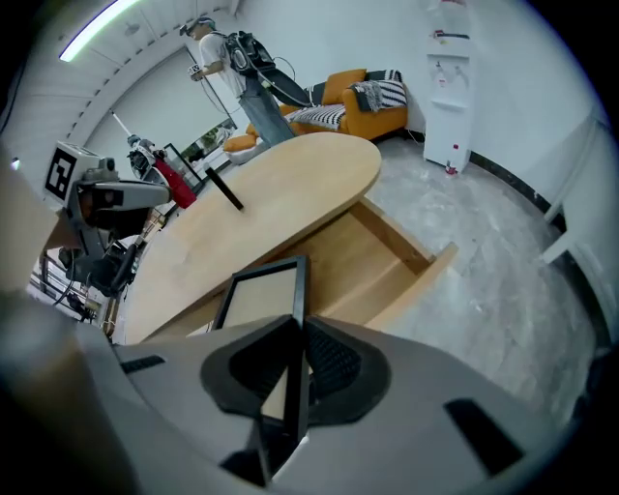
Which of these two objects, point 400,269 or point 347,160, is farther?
point 347,160

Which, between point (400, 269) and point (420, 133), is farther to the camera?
point (420, 133)

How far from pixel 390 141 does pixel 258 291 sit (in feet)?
5.522

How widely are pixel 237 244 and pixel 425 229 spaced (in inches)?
30.75

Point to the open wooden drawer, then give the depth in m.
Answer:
(382, 258), 0.260 m

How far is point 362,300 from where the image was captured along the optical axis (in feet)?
0.779

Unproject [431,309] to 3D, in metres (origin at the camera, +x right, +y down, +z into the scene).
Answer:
(0.375, 0.180, 0.319)

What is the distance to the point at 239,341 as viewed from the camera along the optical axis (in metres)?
0.066

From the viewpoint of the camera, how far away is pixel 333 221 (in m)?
0.334

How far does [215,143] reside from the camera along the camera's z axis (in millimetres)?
2326

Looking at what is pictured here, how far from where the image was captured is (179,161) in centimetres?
195.0

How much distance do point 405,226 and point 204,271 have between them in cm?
79.9

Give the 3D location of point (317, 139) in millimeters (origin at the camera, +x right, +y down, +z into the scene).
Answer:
(54, -344, 406)

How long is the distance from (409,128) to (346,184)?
5.071 ft

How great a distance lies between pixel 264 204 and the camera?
0.288m

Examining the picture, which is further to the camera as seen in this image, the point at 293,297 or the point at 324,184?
the point at 324,184

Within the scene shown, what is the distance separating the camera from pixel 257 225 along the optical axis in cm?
25.6

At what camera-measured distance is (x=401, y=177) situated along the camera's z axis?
80.4cm
